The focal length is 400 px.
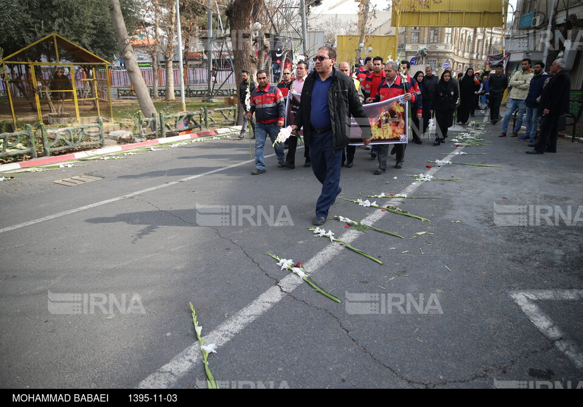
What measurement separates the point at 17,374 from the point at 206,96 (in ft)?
97.4

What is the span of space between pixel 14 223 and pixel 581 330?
22.0 ft

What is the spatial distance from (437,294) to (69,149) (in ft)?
35.3

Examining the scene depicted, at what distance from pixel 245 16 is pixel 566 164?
444 inches

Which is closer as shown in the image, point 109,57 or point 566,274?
point 566,274

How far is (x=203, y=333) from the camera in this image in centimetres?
310

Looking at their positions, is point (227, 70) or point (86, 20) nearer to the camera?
point (86, 20)

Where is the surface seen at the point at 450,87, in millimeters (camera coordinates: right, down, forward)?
(4603, -3358, 11594)

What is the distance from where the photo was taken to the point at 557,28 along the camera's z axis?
67.1 ft

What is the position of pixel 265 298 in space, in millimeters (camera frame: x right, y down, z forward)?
(-230, 846, 3574)

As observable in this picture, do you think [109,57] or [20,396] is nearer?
[20,396]

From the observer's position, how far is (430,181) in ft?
24.3

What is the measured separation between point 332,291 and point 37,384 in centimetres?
233

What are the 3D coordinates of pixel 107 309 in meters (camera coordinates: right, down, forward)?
(-1.59, 0.92, 3.47)

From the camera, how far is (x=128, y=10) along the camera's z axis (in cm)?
2370

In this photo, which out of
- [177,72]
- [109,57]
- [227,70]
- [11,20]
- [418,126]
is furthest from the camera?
[177,72]

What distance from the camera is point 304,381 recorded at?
2.59 m

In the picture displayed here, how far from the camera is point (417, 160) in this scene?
931cm

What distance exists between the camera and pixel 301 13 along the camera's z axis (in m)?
22.2

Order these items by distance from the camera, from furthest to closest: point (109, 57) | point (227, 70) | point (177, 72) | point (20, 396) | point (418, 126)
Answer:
point (177, 72)
point (227, 70)
point (109, 57)
point (418, 126)
point (20, 396)

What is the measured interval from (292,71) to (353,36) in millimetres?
20325

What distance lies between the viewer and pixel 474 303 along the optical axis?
3441 millimetres

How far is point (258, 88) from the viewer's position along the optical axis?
826 centimetres
